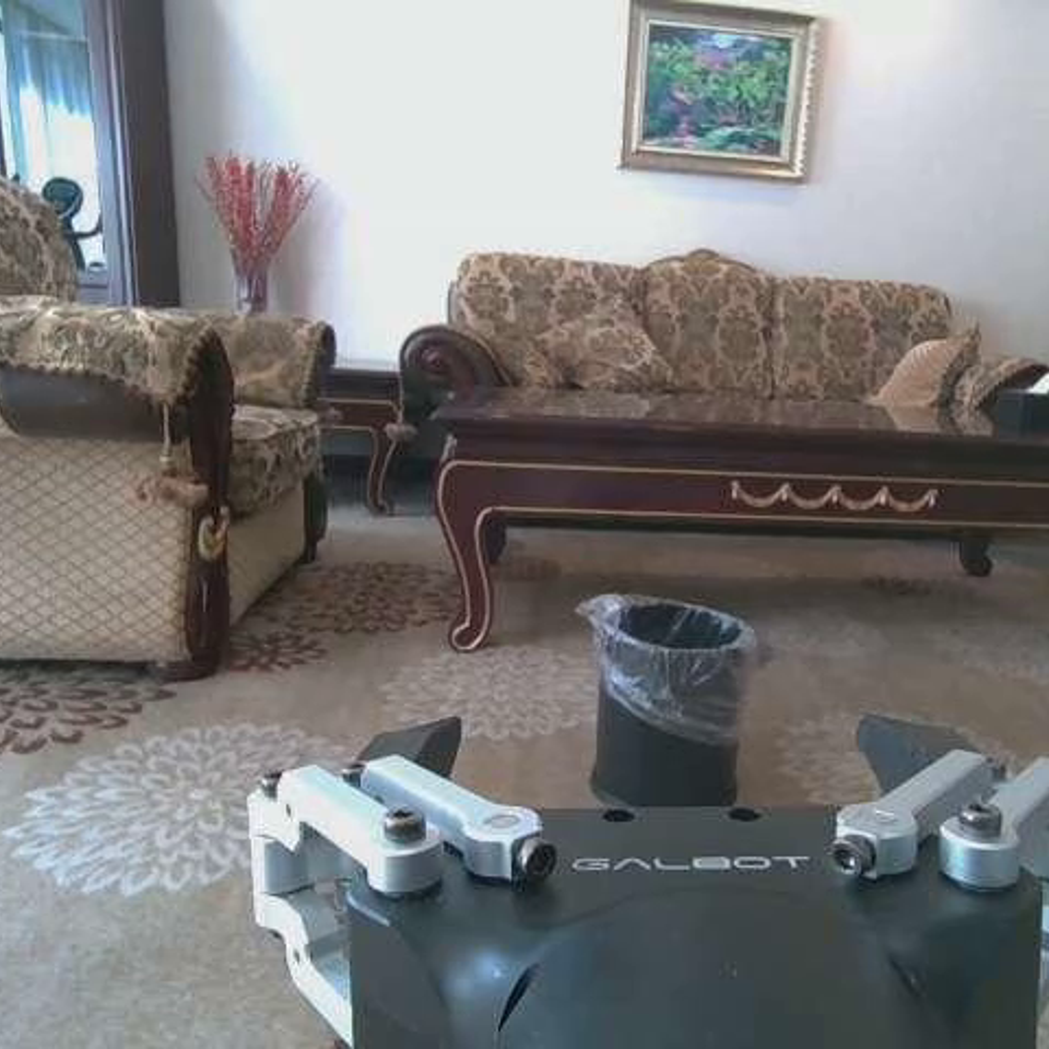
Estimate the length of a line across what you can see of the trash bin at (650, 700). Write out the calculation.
Physical size ≈ 20.7 cm
Edges: (597, 700), (741, 700)
Size in the image = 741 - 597 = 144 px
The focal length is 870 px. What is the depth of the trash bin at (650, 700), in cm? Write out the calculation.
Depth = focal length · physical size / size in the image = 870 · 20.7 / 144 = 125.1 cm
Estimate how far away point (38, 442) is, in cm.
144.3
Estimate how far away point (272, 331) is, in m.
2.215
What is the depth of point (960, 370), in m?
3.151
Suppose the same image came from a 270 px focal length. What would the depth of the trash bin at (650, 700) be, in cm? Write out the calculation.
Depth = focal length · physical size / size in the image = 270 · 20.7 / 144 = 38.8 cm
